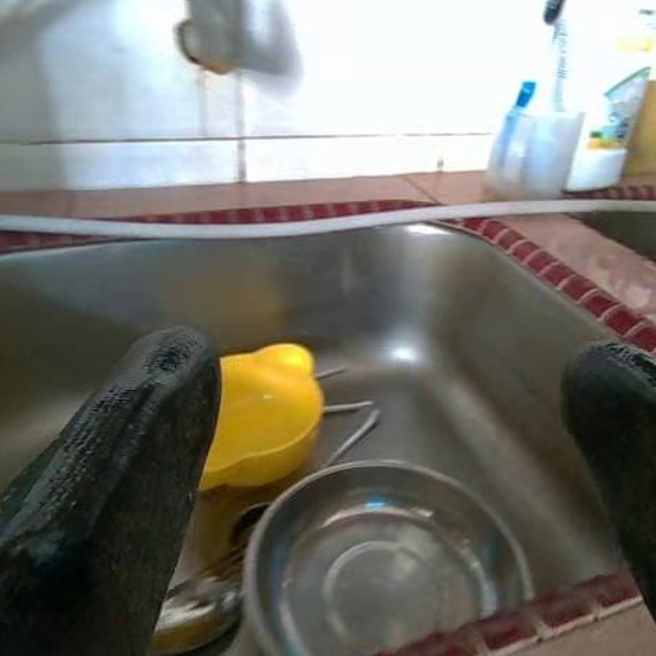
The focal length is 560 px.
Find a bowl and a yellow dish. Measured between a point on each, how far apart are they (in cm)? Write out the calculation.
Bowl: at (375, 555), depth ≈ 35.4 cm
Yellow dish: at (271, 402), depth ≈ 43.1 cm
Gap in the image plane ≈ 11.7 cm
Depth gap = 43.1 - 35.4 = 7.7 cm
Straight-line distance = sqrt(gap in the image plane^2 + depth gap^2) = sqrt(11.7^2 + 7.7^2) = 14.0 cm
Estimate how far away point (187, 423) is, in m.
0.084
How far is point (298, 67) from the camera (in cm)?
44.7
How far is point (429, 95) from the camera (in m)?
0.499
